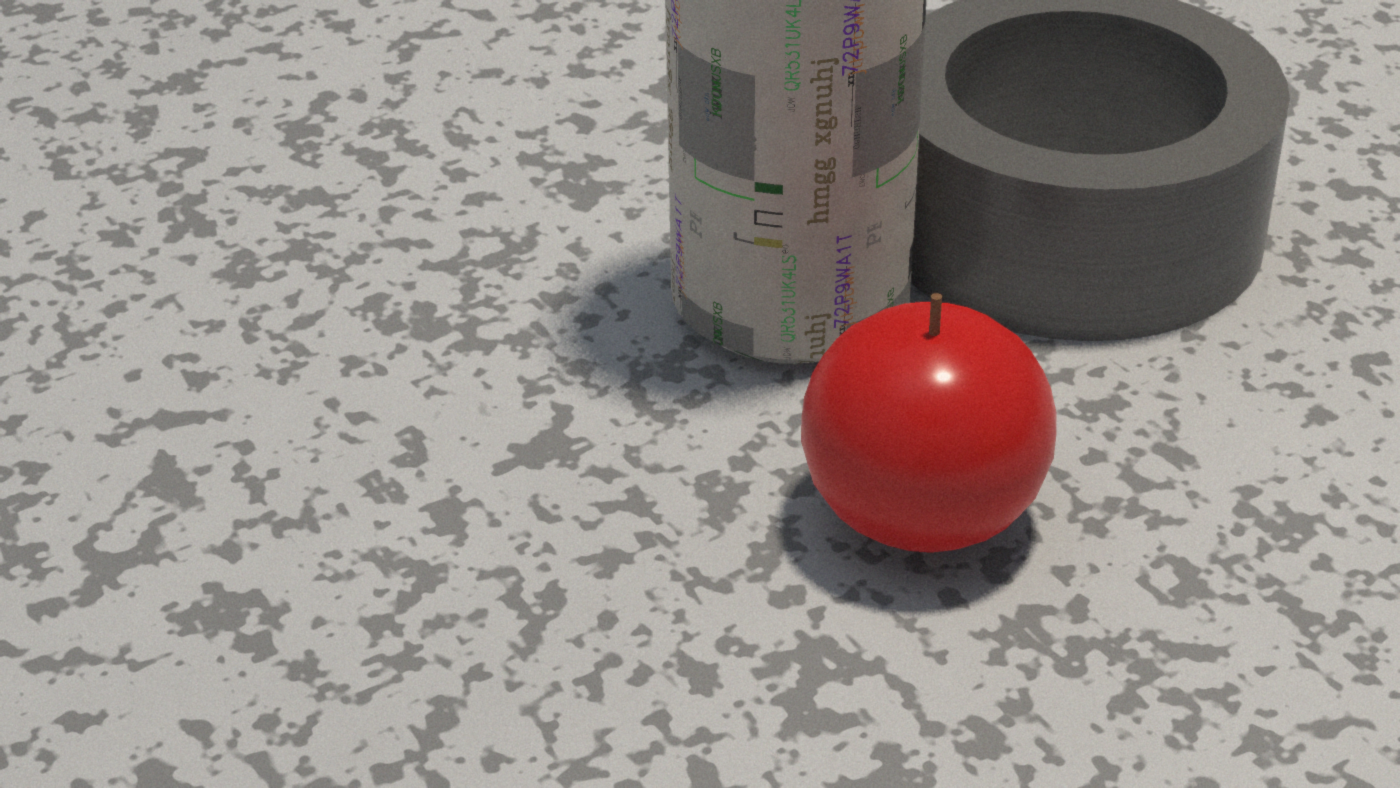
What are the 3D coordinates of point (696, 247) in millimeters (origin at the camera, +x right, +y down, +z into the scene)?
(-1, -38, 601)

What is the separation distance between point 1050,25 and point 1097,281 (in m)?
0.095

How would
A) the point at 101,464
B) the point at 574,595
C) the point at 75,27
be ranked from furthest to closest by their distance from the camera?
the point at 75,27, the point at 101,464, the point at 574,595

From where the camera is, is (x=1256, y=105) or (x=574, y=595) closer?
(x=574, y=595)

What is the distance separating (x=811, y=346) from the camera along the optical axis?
0.606 meters

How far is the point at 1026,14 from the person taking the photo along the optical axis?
0.664 meters

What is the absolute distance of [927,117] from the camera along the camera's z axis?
621mm

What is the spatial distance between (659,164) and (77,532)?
0.213 m

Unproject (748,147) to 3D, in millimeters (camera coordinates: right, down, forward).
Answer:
(12, -60, 571)

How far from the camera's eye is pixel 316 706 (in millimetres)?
520

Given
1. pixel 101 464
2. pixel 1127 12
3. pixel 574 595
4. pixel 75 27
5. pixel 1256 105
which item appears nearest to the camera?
pixel 574 595

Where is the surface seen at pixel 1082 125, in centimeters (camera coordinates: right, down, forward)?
(11.2, -7.9, 68.8)

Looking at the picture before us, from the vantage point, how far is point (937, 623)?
53.8 cm

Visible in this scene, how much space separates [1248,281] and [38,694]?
334mm

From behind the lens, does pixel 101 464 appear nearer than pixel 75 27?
Yes

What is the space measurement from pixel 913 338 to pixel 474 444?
0.123 metres

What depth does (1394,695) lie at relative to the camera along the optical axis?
51.9cm

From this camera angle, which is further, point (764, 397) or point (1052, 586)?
point (764, 397)

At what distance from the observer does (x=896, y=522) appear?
53.3 cm

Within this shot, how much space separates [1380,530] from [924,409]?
0.405 ft

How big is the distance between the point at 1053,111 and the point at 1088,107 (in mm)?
10

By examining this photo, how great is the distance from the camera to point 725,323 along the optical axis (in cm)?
60.7

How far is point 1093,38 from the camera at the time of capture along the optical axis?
26.38 inches
